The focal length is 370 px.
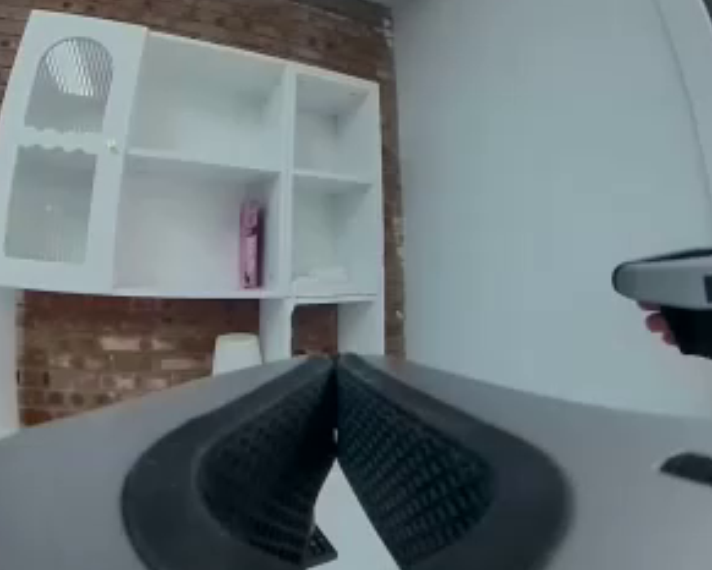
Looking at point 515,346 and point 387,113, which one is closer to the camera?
point 515,346

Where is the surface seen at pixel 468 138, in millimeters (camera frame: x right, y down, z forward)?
(397, -492, 1174)

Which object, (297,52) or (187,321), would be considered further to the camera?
(297,52)

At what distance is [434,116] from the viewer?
129.9 centimetres

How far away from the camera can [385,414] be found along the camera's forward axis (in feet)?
0.31

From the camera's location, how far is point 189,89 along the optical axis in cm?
96.9

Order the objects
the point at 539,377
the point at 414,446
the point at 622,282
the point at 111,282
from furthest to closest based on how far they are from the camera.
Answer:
the point at 539,377
the point at 111,282
the point at 622,282
the point at 414,446

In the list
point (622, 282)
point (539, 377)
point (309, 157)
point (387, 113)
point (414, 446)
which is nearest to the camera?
point (414, 446)

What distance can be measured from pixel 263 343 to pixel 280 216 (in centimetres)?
39.9

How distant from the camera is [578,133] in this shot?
2.786 ft

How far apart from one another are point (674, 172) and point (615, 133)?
17.7 centimetres

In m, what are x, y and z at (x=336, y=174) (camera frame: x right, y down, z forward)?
(-0.054, -0.305, 0.993)

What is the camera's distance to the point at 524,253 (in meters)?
1.04

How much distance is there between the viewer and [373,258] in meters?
1.08

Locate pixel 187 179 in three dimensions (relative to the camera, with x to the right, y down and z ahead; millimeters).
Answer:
(-492, -289, 975)

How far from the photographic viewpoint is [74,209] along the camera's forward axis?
0.66 meters

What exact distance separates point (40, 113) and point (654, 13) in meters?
1.48

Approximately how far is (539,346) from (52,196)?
1277mm

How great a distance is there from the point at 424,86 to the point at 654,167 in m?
0.93

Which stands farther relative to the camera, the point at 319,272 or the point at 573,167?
the point at 319,272

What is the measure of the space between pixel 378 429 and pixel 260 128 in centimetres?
117.5

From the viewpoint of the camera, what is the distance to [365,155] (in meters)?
1.09

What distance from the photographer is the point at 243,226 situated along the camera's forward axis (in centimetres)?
100.3
